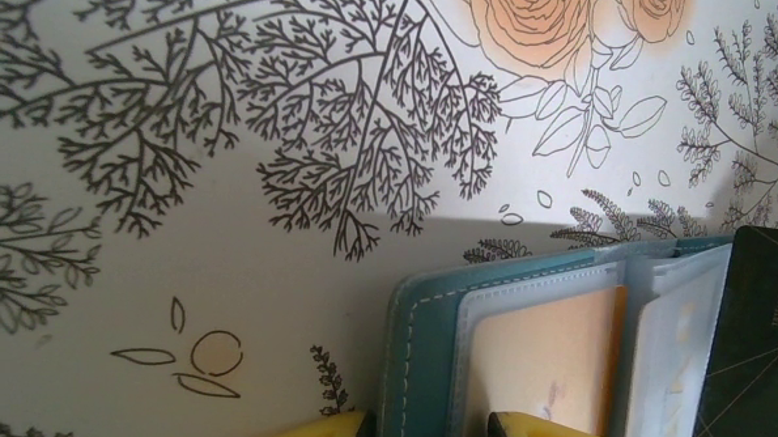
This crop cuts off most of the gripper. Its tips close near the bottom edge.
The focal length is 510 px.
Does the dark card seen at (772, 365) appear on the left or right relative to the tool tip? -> Right.
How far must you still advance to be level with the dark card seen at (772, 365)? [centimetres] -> 4.6cm.
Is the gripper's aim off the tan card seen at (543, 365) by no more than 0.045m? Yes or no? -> Yes.
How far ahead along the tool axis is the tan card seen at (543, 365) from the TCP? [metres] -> 0.014m.
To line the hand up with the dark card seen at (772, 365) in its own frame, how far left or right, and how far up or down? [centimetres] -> Right 9.8cm; down 2.1cm.
